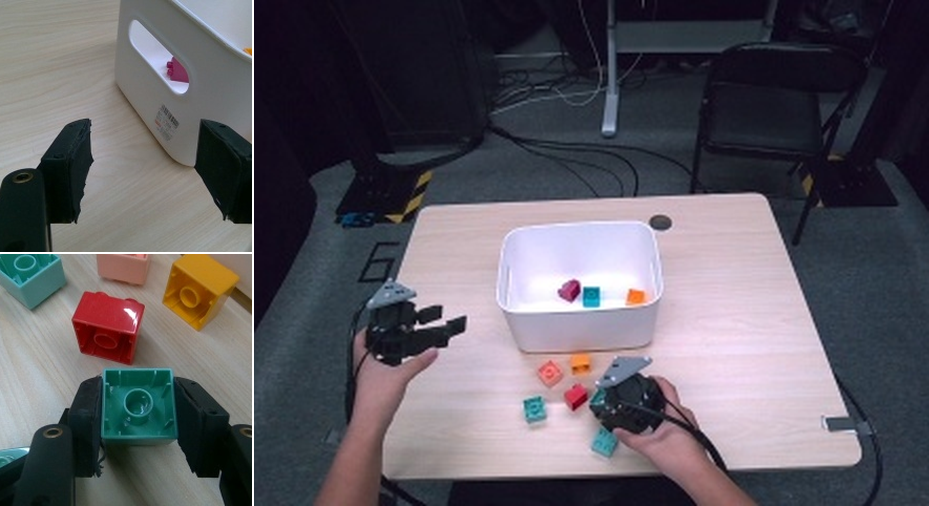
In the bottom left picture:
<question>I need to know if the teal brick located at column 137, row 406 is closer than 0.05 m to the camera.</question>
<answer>Nope.</answer>
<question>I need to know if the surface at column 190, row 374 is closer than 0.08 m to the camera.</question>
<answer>Nope.</answer>
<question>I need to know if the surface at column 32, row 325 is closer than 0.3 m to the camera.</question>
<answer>Yep.</answer>
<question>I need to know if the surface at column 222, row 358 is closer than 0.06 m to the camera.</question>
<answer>Nope.</answer>
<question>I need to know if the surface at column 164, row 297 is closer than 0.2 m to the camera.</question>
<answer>Yep.</answer>
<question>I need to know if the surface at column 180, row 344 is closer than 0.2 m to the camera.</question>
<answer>Yep.</answer>
